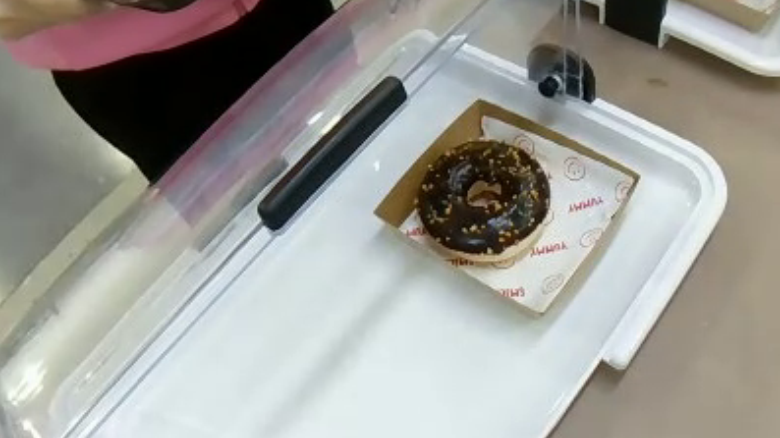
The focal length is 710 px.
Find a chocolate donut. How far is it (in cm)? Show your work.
Position in the image: (482, 201)
Endpoints: (422, 180), (543, 220)
Span in the image = sqrt((543 - 422)^2 + (220 - 180)^2) = 127 px
Actual span: about 9.1 cm
Distance = focal length * actual span / span in the image = 710 * 9.1 / 127 = 50.9 cm
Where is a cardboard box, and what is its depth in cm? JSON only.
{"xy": [753, 8], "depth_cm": 53.3}
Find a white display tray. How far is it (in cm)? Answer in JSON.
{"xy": [360, 397], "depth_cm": 46.1}
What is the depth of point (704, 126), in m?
0.522
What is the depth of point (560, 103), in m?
0.526
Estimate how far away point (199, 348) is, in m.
0.502
